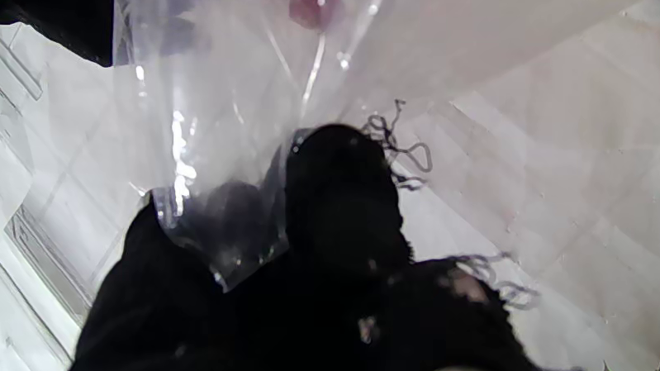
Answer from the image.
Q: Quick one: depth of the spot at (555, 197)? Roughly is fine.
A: 0.43 m.
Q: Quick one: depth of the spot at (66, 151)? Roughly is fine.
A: 0.57 m.
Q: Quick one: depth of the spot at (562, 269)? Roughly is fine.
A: 0.43 m.
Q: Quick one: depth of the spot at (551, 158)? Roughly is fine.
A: 0.43 m.
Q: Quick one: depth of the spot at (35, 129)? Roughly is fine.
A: 0.58 m.
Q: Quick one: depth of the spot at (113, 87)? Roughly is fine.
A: 0.54 m.
